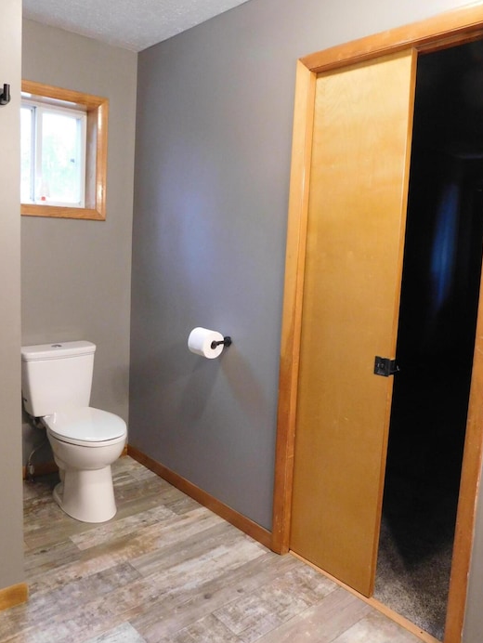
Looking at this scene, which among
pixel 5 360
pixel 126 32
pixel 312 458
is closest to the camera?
pixel 5 360

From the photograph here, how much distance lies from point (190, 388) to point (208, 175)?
1145 millimetres

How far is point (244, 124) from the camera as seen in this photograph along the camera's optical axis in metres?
2.35

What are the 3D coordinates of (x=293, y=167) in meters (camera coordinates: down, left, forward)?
(-0.65, -0.22, 2.12)

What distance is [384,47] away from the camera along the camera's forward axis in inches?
70.1

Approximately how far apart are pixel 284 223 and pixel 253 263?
0.87 feet

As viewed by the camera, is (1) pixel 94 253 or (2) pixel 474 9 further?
(1) pixel 94 253

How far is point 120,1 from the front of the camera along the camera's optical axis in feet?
7.75

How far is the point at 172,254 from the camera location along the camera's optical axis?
9.42 feet

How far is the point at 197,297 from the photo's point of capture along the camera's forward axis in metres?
2.71

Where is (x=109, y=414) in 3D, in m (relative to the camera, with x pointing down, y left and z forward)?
(0.50, 0.72, 2.79)

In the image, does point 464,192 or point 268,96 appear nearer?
point 268,96

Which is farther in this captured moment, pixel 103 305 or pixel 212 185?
pixel 103 305

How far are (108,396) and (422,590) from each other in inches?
81.1

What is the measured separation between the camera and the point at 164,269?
2.94 meters

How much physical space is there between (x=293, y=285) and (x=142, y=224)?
1.32 metres

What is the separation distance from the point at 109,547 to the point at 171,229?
1644mm

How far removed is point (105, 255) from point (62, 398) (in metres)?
0.90

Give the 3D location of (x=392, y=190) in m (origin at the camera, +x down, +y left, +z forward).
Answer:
(-0.48, -0.55, 1.84)

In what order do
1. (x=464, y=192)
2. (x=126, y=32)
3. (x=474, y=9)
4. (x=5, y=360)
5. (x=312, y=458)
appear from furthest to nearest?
1. (x=464, y=192)
2. (x=126, y=32)
3. (x=312, y=458)
4. (x=5, y=360)
5. (x=474, y=9)

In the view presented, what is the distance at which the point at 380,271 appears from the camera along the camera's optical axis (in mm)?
1900

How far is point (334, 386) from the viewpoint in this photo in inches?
82.5

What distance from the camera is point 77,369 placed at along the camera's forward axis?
9.34 ft
